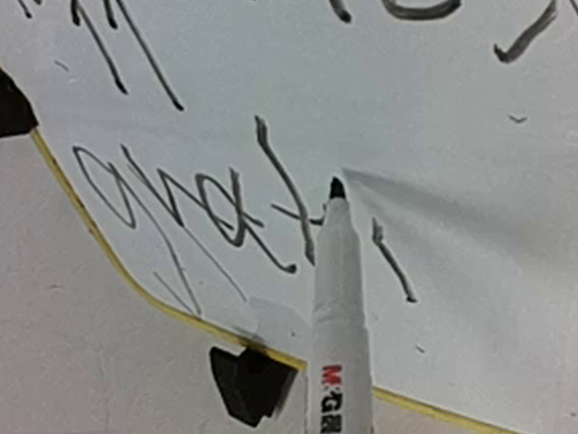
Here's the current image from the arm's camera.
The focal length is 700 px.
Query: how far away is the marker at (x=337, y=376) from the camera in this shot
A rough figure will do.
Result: 4 inches.
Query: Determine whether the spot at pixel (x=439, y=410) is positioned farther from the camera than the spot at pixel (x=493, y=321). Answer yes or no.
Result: Yes.
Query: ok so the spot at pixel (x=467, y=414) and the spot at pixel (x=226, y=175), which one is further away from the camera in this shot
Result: The spot at pixel (x=467, y=414).
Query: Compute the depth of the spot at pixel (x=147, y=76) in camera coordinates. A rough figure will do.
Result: 6 inches.
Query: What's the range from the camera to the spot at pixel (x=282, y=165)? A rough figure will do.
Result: 6 inches.
